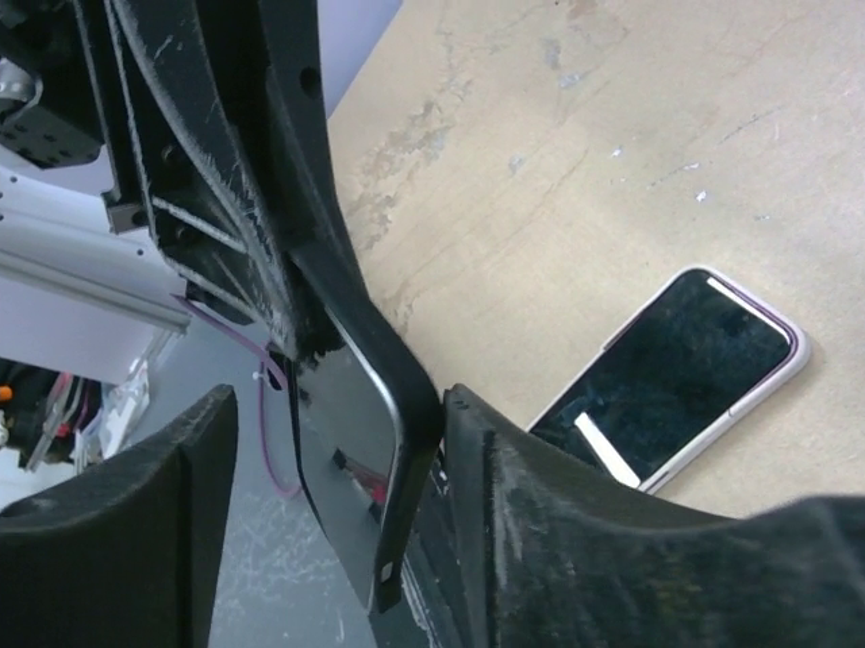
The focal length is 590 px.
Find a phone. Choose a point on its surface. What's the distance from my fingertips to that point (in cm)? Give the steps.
Where the fingertips would meet: at (341, 393), depth ~ 15.0 cm
Phone: at (683, 365), depth ~ 29.5 cm
Ahead = object depth - fingertip depth = 29.5 - 15.0 = 14.5 cm
Right of the fingertips ~ 17.1 cm
Down from the fingertips ~ 0.1 cm
Straight-line distance = sqrt(ahead**2 + right**2 + down**2) = sqrt(14.5**2 + 17.1**2 + 0.1**2) = 22.4 cm
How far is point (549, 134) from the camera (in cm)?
43.2
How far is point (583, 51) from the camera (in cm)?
42.9
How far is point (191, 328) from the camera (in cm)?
88.8
